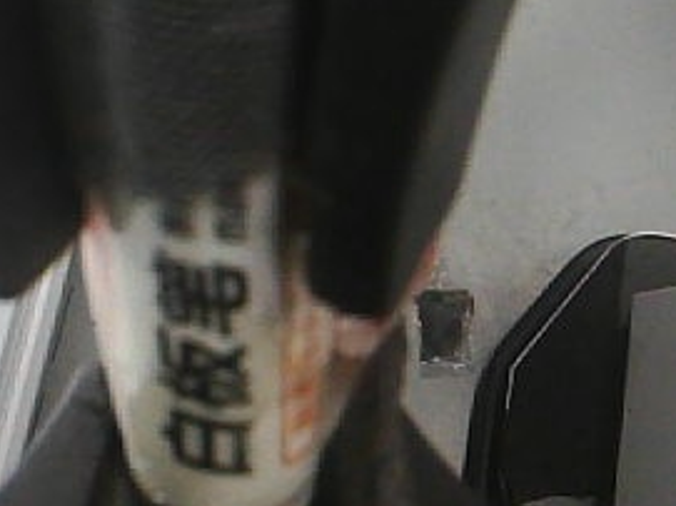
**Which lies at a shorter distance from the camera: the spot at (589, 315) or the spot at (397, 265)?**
spot at (397, 265)

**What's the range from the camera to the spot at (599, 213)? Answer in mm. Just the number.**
1172

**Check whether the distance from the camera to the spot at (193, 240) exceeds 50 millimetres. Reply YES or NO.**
YES

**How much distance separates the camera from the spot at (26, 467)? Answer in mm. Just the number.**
96

